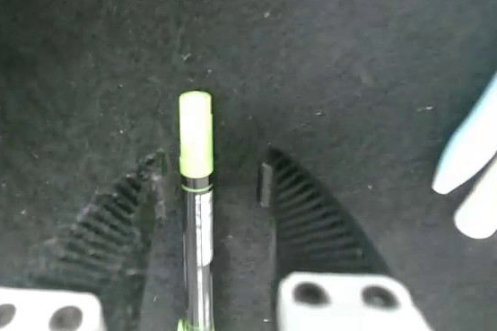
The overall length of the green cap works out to 3 centimetres.
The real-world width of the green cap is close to 1 centimetre.
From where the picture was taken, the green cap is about 12 centimetres away.
